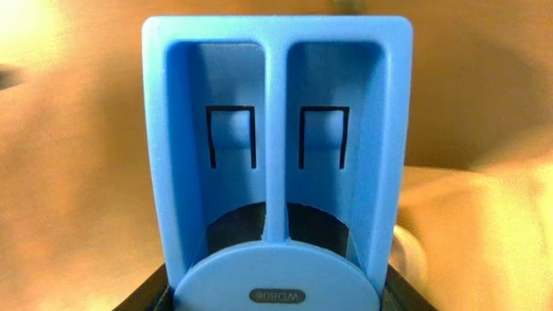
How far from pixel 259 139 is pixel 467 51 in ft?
1.061

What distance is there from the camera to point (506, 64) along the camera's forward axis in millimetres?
310

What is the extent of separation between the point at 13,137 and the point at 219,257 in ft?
0.848

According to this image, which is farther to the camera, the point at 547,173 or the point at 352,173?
the point at 547,173

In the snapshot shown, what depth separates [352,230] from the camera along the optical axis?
3.03 inches

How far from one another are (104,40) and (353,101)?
0.823 feet

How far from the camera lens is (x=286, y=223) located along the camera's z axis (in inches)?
2.61

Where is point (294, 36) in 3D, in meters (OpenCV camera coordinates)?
(0.004, -0.023, 0.057)

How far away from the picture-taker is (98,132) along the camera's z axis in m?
0.243

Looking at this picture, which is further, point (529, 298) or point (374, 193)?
point (529, 298)

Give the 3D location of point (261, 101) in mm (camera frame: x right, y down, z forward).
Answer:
(-3, -12, 68)

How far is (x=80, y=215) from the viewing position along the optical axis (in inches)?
9.47

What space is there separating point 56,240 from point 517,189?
1.246ft

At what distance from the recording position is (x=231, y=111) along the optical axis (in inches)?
2.71

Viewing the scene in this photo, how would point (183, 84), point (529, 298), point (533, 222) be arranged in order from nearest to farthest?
point (183, 84) < point (529, 298) < point (533, 222)

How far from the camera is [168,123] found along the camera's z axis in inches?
2.41

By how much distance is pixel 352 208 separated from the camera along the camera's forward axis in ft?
0.251

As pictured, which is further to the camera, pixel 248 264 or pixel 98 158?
pixel 98 158

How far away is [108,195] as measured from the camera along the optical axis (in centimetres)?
24.4

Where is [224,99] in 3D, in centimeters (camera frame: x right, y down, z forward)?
(-1.2, -1.3, 6.8)

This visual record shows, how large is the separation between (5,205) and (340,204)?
278 mm

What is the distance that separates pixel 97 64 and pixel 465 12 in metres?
0.355

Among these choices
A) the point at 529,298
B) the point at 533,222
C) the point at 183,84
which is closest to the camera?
the point at 183,84
